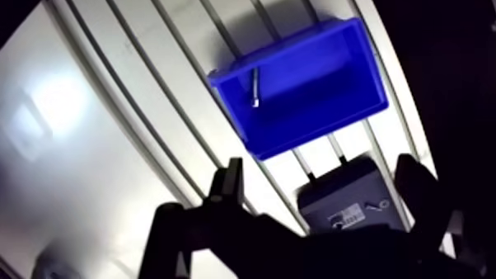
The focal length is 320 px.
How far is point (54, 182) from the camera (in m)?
0.420
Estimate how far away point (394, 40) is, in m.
1.255
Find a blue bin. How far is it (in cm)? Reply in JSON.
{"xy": [321, 92], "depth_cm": 38.1}
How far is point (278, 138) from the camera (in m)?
0.350
